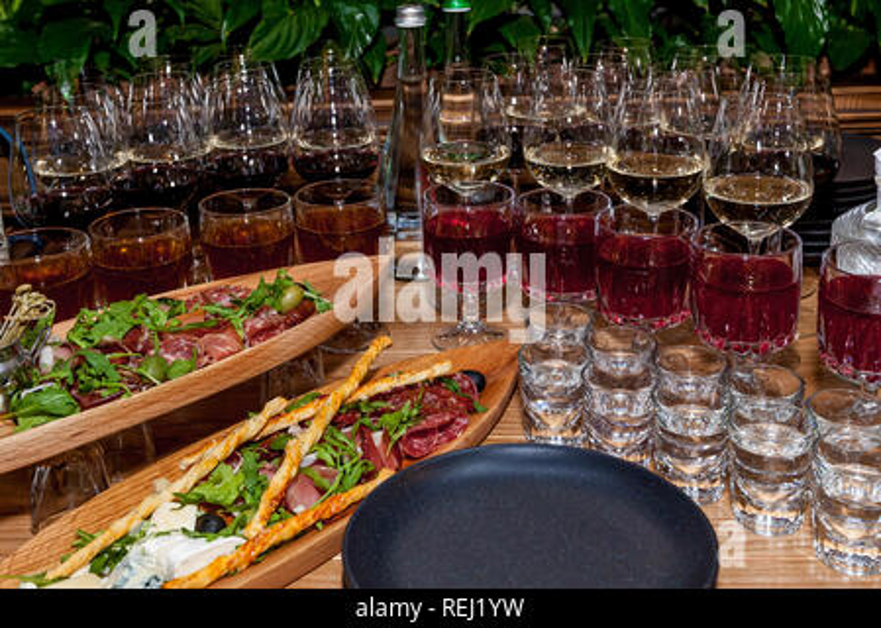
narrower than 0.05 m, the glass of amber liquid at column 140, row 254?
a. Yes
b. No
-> b. No
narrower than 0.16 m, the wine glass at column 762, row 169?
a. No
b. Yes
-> b. Yes
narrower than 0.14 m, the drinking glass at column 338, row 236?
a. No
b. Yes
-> b. Yes
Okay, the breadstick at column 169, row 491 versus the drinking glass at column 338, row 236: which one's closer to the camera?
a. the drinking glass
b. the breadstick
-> b. the breadstick
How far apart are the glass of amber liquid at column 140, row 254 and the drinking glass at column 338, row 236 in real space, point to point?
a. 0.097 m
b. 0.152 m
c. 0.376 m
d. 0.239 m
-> b. 0.152 m
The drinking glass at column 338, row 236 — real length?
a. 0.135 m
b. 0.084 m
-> a. 0.135 m
